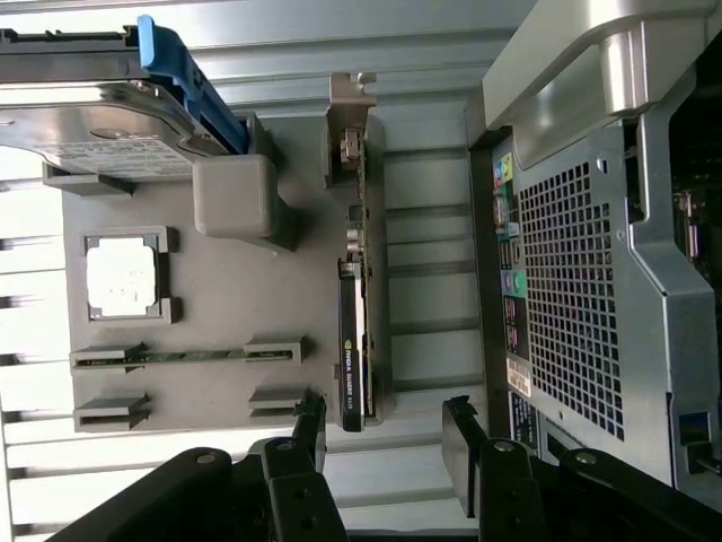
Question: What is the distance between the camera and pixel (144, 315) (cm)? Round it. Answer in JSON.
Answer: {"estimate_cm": 29}

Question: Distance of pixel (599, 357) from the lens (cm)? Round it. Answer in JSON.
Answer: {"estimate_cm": 18}

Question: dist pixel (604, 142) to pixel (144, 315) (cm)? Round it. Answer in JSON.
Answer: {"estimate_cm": 27}

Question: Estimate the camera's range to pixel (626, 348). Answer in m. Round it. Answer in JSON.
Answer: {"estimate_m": 0.16}

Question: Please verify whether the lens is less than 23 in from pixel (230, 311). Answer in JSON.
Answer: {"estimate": true}

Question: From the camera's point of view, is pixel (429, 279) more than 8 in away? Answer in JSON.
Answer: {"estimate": true}

